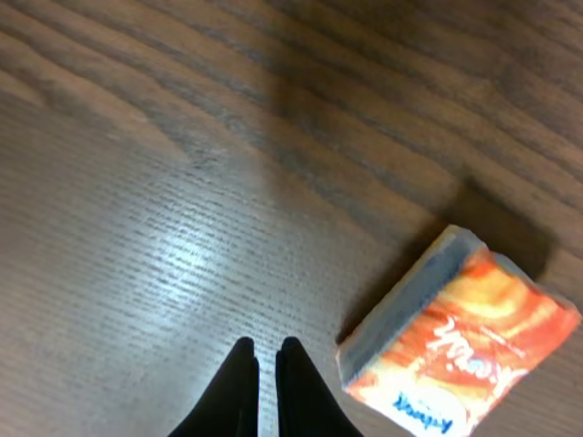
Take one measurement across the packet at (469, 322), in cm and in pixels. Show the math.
Physical size ≈ 7.1 cm
Endpoints: (386, 414), (519, 269)
Size in the image = √((519 - 386)² + (414 - 269)²) = 197 px
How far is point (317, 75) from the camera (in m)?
0.142
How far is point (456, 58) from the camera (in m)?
0.139
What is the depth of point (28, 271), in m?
0.169
